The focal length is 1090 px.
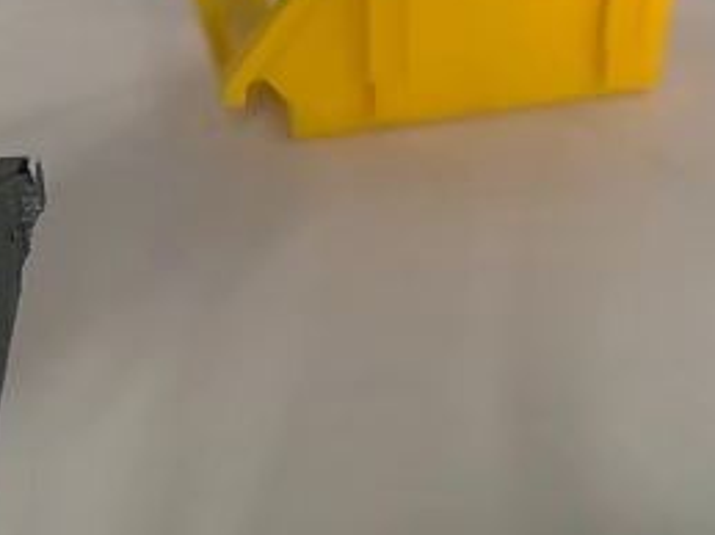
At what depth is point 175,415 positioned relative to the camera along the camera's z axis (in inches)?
11.21

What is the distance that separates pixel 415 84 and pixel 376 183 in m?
0.042

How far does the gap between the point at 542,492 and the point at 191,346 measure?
10.4 cm

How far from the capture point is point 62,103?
1.391 ft

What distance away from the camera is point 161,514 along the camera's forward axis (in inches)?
10.21

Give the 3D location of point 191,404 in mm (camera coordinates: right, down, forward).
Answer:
(-43, 35, 288)

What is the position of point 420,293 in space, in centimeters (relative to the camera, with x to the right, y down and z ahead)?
(1.9, 0.7, 32.5)

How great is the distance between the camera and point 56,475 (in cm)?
26.9

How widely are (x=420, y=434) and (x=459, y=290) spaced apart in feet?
0.199

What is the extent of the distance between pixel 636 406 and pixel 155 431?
0.401 ft

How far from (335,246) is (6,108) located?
0.521 feet

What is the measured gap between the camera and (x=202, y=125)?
40.9cm

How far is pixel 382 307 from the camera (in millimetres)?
320

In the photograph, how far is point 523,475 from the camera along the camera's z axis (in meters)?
0.268

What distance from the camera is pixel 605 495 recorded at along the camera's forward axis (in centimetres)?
26.1

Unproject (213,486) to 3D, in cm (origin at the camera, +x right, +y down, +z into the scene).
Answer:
(-3.4, 5.1, 26.6)

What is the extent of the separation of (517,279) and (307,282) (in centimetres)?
6.3

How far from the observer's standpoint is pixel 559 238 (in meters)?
0.347
